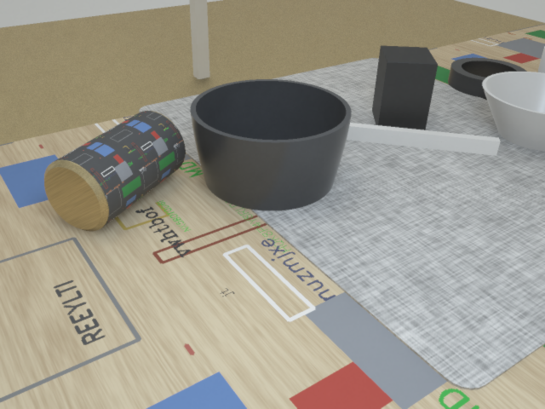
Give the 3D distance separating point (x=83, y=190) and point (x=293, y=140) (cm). ~17.3 centimetres
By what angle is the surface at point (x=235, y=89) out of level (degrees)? ~86°
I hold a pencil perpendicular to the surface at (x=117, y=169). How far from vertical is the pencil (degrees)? ~52°
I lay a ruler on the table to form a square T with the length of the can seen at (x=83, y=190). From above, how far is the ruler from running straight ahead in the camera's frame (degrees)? ~65°
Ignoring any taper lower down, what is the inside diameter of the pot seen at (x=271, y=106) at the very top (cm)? ~14.0 centimetres
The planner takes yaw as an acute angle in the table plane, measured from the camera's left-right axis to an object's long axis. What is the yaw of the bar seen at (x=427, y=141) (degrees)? ~11°
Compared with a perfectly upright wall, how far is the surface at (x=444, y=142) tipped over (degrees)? ~0°
